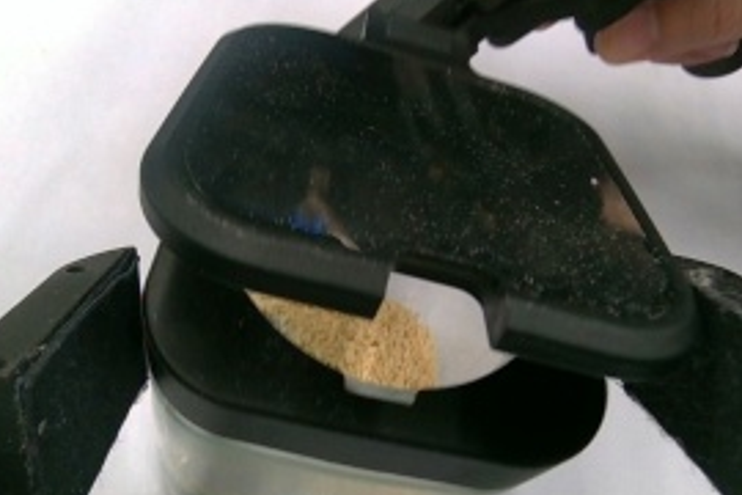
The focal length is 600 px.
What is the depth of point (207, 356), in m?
0.076
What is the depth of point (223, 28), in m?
0.253
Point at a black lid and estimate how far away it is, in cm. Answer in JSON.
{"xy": [485, 433], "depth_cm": 8.7}
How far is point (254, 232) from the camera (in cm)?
6.6
